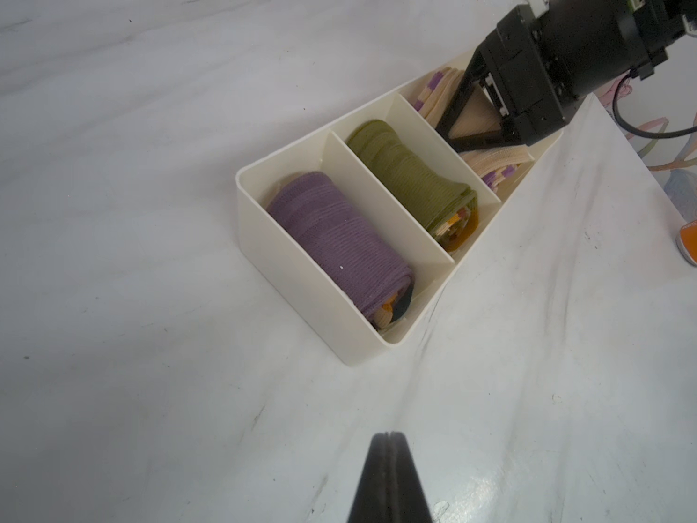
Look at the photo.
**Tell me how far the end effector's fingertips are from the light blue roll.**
Light blue roll not found.

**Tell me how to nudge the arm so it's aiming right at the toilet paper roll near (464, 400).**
Not in frame.

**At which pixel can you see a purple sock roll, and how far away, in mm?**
(338, 238), 184 mm

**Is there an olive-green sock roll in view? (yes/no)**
Yes.

